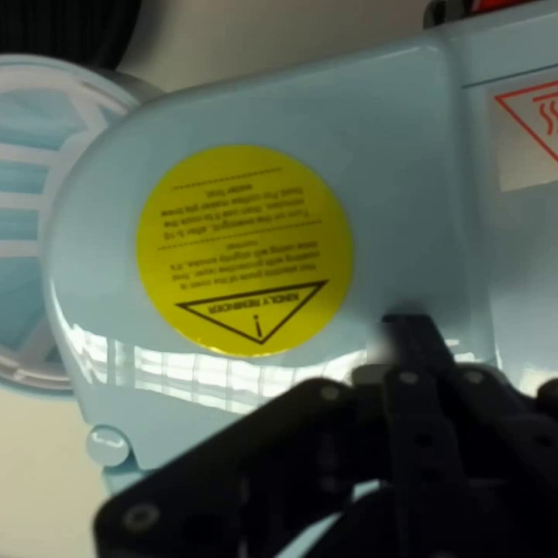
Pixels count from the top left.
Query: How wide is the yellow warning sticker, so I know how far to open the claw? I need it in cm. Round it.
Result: Somewhere near 6 centimetres.
